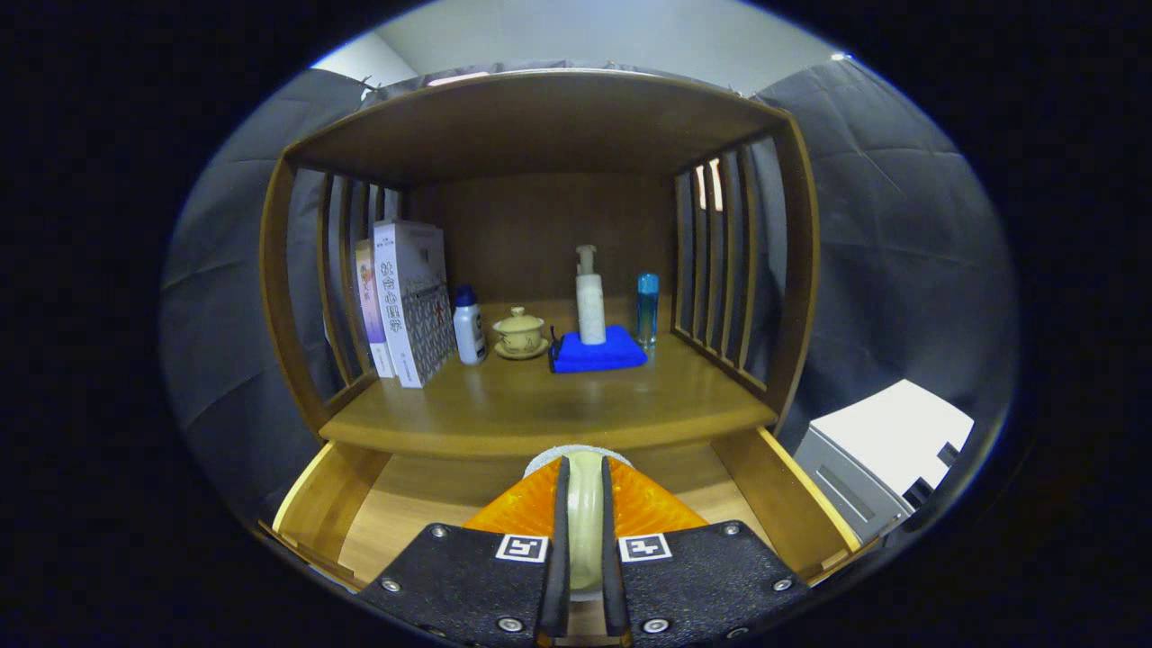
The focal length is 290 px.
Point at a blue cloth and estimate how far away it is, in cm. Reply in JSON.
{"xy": [598, 354], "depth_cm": 42.1}
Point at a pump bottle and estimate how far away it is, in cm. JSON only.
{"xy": [589, 301], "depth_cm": 46.9}
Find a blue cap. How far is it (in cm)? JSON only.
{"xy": [466, 294], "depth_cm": 40.8}
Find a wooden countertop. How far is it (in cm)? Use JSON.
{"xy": [539, 410], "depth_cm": 31.1}
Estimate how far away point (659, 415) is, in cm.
29.5
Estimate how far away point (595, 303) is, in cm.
47.3
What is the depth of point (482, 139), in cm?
28.1
